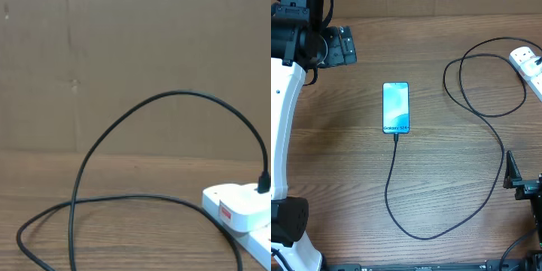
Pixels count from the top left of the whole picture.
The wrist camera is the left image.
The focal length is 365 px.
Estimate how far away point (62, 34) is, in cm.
56.6
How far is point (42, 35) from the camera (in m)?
0.569
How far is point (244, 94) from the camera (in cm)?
58.5
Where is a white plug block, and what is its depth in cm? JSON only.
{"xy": [245, 206], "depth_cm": 38.8}
